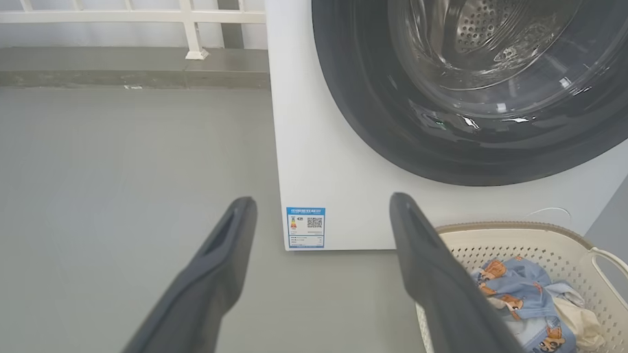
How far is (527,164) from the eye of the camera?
1.464 feet

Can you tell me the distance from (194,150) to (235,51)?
531 millimetres

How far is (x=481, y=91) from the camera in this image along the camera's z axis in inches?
18.05

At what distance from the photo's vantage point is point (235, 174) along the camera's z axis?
81.7 centimetres

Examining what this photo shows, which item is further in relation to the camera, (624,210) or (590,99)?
(624,210)

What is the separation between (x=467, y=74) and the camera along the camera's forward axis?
17.75 inches

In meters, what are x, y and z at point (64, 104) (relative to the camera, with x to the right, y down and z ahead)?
(-0.783, -0.226, 1.079)

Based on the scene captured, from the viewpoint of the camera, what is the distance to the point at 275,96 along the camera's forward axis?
423 mm

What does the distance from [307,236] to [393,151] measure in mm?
230

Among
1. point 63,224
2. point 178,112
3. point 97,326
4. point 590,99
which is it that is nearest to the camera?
point 590,99

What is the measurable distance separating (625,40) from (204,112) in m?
0.985

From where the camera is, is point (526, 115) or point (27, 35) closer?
point (526, 115)

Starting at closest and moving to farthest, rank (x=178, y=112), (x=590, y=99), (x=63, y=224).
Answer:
(x=590, y=99), (x=63, y=224), (x=178, y=112)

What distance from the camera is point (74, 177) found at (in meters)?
0.805

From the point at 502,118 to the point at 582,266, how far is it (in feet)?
0.866

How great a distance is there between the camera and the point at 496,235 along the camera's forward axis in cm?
53.4

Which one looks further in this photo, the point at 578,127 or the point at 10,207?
the point at 10,207

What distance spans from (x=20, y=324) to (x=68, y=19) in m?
1.012

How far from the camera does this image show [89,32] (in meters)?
1.227

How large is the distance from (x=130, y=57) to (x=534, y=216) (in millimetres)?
1329

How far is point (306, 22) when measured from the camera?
14.55 inches

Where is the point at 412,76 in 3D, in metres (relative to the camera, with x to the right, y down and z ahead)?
(0.124, -0.125, 0.414)

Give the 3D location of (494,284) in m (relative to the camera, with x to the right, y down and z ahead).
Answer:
(0.260, 0.156, 0.493)
